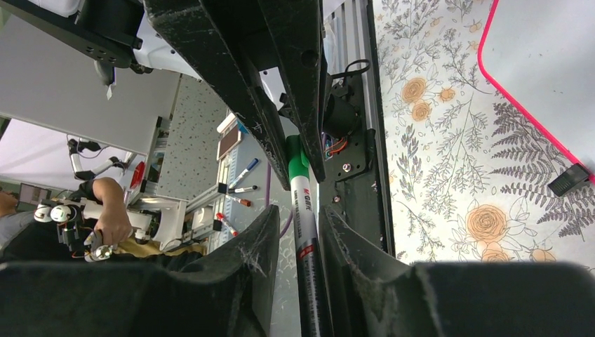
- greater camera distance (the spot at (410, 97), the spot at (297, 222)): The spot at (410, 97)
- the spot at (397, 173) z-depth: 16.7 inches
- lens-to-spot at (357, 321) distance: 2.2 inches
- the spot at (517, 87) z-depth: 11.7 inches
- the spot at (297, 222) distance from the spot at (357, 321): 3.2 inches
